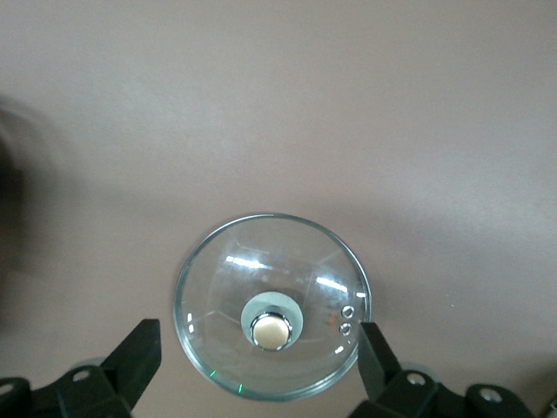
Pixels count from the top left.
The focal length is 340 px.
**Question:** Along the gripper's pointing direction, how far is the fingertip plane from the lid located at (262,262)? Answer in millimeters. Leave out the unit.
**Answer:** 241

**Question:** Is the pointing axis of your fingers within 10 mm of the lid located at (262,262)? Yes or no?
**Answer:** No

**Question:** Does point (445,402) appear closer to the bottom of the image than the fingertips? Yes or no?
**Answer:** Yes

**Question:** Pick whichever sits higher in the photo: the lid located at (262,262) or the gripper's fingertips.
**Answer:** The lid located at (262,262)

